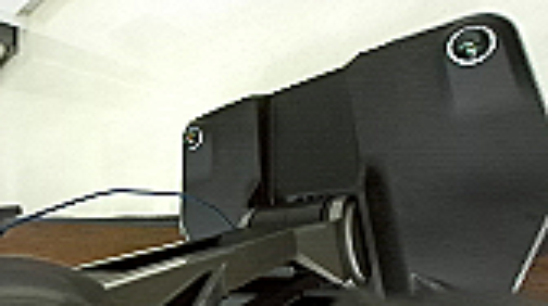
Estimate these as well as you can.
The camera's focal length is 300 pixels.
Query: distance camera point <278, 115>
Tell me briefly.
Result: 61.3 cm, roughly.
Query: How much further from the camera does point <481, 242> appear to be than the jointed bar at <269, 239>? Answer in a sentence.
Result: My estimate is 9.3 cm.
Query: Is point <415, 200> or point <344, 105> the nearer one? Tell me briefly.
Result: Closer: point <415, 200>
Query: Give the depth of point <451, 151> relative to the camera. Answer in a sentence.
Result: The camera is 39.7 cm from point <451, 151>.
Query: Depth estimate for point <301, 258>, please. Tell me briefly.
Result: Roughly 31.4 cm from the viewpoint.
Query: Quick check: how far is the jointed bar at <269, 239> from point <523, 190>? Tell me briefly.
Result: Estimated: 31.6 cm.
